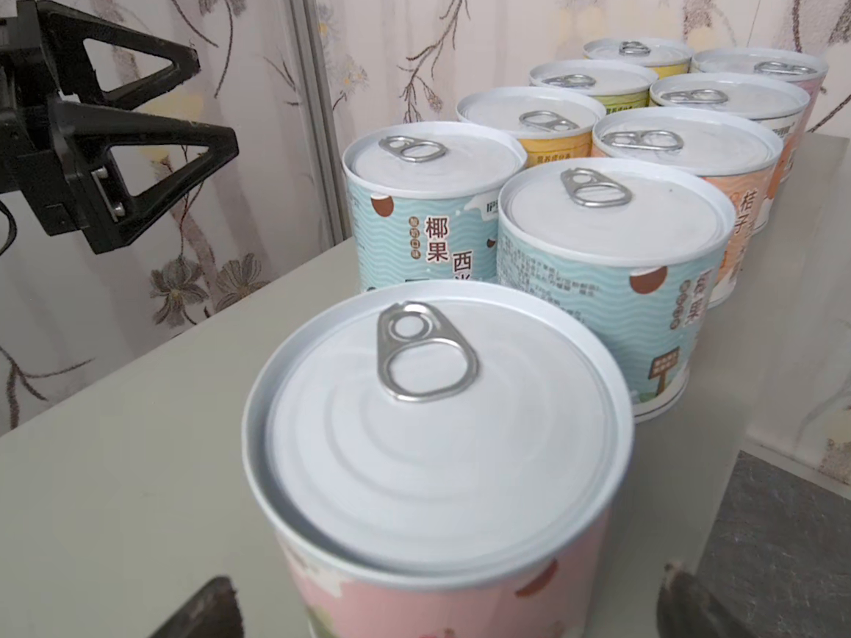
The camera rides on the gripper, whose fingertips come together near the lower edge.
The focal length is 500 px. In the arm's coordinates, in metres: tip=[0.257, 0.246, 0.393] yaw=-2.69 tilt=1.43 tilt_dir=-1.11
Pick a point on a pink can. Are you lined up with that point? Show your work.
Pink can: at (437, 447)
Going straight down, the gripper lands at: (441, 605)
Offset right in the image ≈ 0.001 m
Offset up in the image ≈ 0.014 m
Image right, in the arm's axes = (cos(yaw), sin(yaw)) = (cos(-2.69), sin(-2.69)) = (-0.900, -0.436)
Image up, in the arm's axes = (-sin(yaw), cos(yaw)) = (0.436, -0.900)
Move = offset right × image right + offset up × image up = 0.001 × (-0.900, -0.436) + 0.014 × (0.436, -0.900) = (0.005, -0.013) m
New position = tip + move = (0.257, 0.246) + (0.005, -0.013) = (0.262, 0.233) m
Length of the move = √(0.005² + (-0.013)²) = 0.014 m
Lined up (within 0.02 m)? 0.014 < 0.02, so yes
